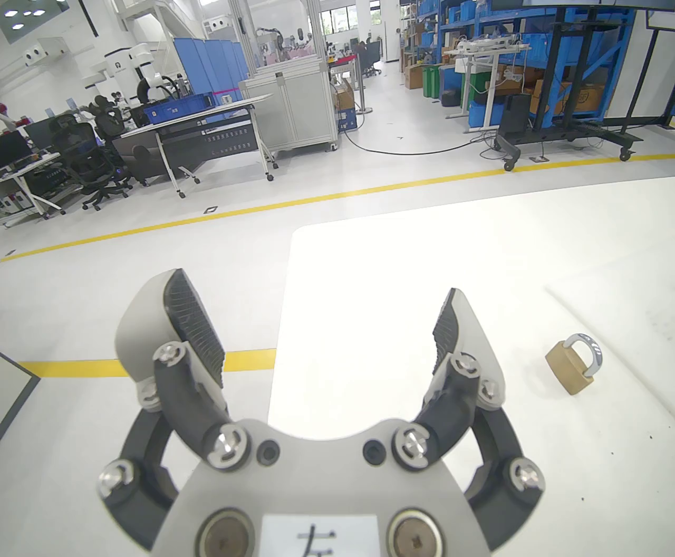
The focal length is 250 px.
the padlock at column 572, row 366 camera range (cm) = 23
the spot at pixel column 125, row 223 camera range (cm) = 266
the spot at pixel column 99, row 434 camera range (cm) = 106
the spot at pixel column 483, row 48 camera range (cm) = 223
the spot at pixel column 378, row 145 camera range (cm) = 287
the spot at pixel column 368, row 243 camera range (cm) = 46
the spot at pixel column 313, row 345 range from camera (cm) = 33
estimated depth of the spot at pixel column 190, row 263 (cm) = 185
